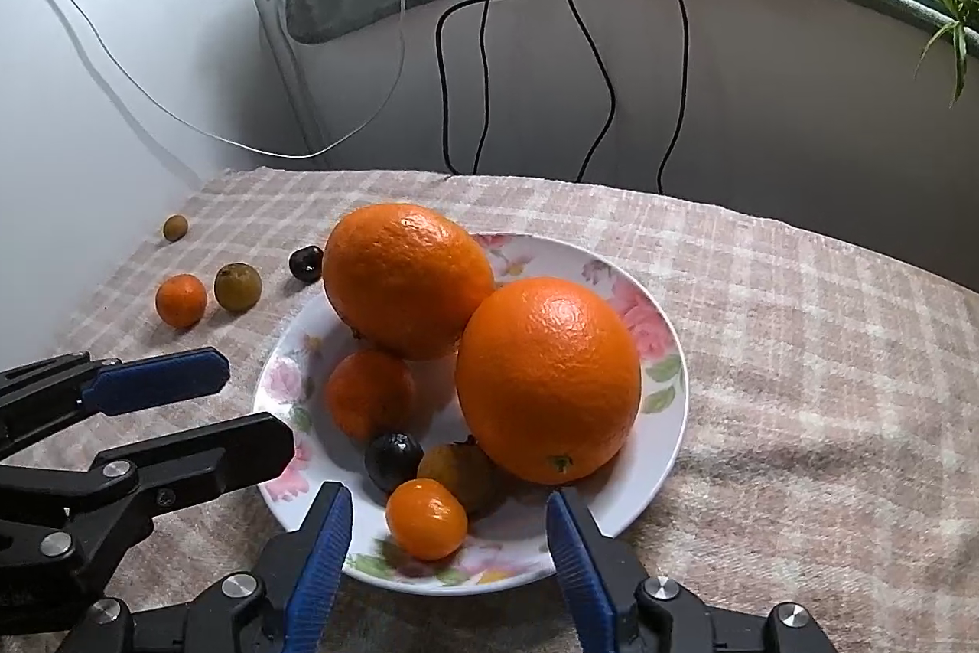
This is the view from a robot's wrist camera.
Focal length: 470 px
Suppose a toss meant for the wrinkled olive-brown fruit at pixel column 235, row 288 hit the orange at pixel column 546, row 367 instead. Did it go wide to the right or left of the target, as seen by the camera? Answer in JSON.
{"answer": "right"}
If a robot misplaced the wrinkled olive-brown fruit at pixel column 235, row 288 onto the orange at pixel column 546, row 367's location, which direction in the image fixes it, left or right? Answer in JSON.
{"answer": "left"}
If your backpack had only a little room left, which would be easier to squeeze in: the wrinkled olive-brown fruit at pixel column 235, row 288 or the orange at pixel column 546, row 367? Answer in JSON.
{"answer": "the wrinkled olive-brown fruit"}
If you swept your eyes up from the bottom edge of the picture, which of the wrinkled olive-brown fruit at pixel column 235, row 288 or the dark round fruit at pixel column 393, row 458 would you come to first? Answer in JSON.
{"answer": "the dark round fruit"}
